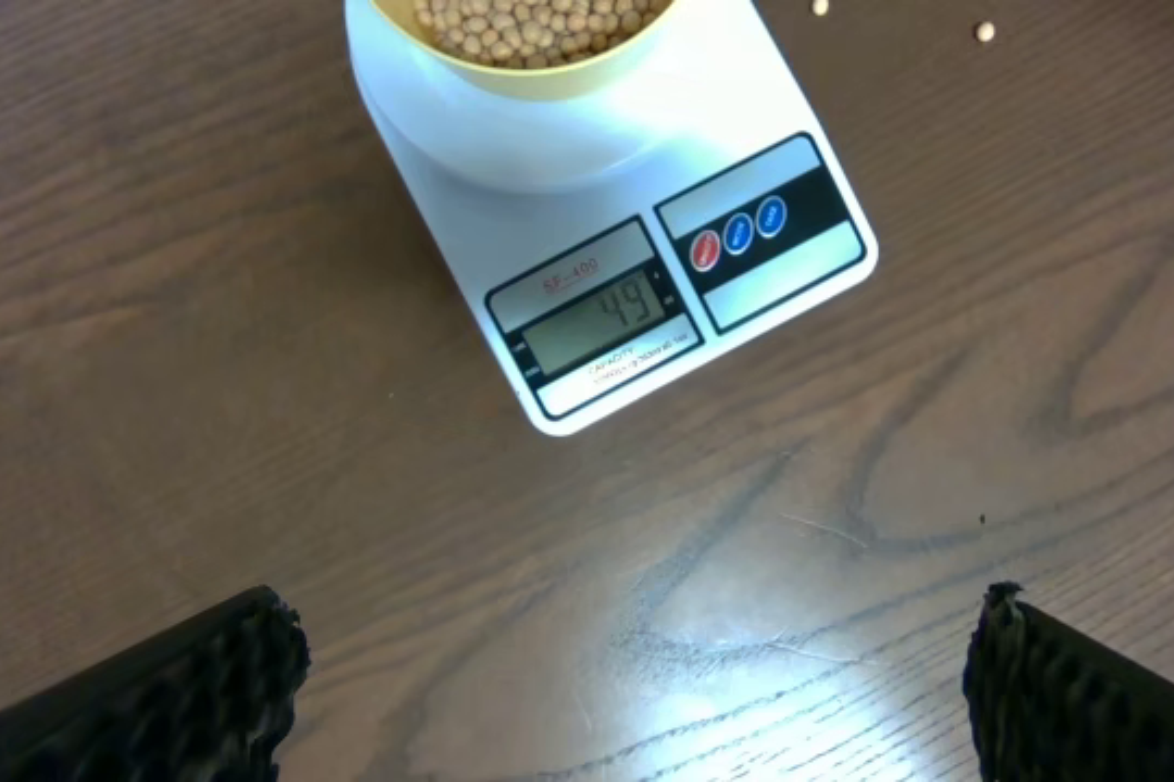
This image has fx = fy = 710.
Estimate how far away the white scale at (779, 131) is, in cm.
27.4
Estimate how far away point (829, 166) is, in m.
0.27
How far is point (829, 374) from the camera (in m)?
0.29
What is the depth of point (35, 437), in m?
0.28
